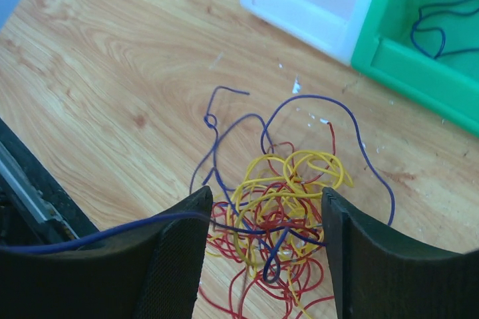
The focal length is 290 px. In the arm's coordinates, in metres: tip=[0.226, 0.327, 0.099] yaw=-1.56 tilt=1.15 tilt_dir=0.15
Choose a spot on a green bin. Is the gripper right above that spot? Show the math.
Green bin: pixel (432, 73)
Going straight down, the gripper lands at: (304, 208)
Offset right in the picture ≈ 0.094 m
Offset up in the picture ≈ 0.078 m
Picture right, in the arm's axes = (cos(yaw), sin(yaw)) = (cos(-1.56), sin(-1.56)) = (0.011, -1.000)
Picture up, in the arm's axes = (-sin(yaw), cos(yaw)) = (1.000, 0.011)
Move = offset right * picture right + offset up * picture up = 0.094 * (0.011, -1.000) + 0.078 * (1.000, 0.011) = (0.079, -0.093) m
Goal = tip + move = (0.226, 0.327) + (0.079, -0.093) = (0.305, 0.234) m
Distance to move = sqrt(0.079^2 + (-0.093)^2) = 0.122 m
Lined up (within 0.02 m)? 0.122 >= 0.02, so no
